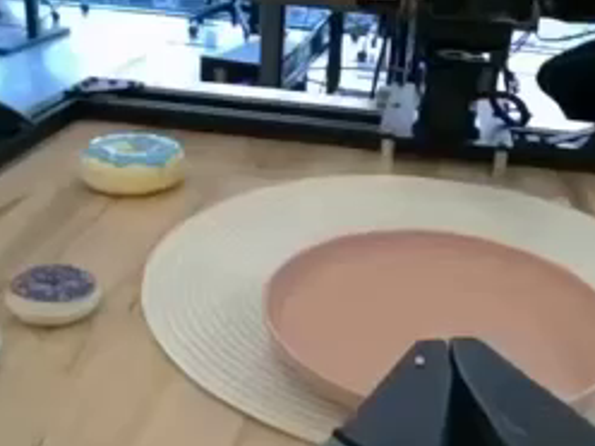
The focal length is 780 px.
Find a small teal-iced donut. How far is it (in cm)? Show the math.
Position in the image: (128, 161)
Endpoints: (80, 164), (181, 164)
Size in the image = 181 - 80 = 101 px
True size ≈ 7.5 cm
Depth = focal length * true size / size in the image = 780 * 7.5 / 101 = 57.9 cm
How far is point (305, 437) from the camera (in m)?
0.36
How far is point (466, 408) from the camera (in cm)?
8.5
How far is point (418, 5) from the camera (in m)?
0.59
